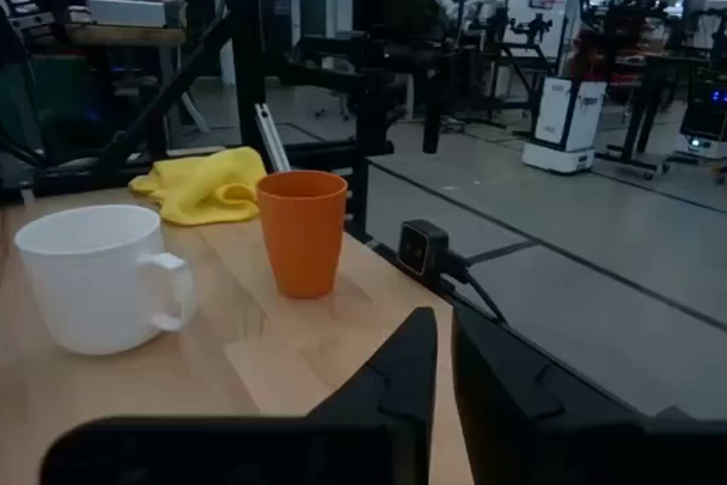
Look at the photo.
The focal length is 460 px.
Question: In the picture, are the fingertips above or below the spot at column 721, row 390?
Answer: Above

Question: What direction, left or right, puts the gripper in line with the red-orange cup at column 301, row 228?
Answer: Left

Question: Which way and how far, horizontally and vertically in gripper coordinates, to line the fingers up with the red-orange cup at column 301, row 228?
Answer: Left by 10.2 centimeters, down by 5.6 centimeters

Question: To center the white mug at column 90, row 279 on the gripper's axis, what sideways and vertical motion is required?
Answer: Left by 22.2 centimeters, down by 6.3 centimeters

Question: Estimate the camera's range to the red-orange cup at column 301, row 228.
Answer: 38.6 centimeters

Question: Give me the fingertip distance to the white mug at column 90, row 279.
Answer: 29.2 centimeters

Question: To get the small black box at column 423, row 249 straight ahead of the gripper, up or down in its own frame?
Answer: Down

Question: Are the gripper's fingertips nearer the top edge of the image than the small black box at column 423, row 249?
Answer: No

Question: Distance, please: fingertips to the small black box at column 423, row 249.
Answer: 34.3 centimeters

